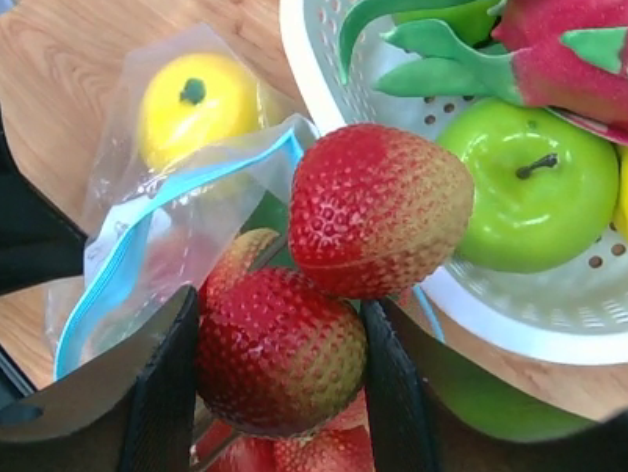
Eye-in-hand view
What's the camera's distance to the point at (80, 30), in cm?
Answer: 41.3 cm
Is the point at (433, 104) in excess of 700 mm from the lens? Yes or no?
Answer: no
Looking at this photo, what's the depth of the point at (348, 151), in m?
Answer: 0.123 m
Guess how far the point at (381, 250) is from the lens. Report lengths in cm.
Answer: 11.8 cm
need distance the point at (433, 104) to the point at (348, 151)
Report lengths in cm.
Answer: 22.4 cm
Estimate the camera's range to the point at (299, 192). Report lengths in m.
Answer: 0.125 m
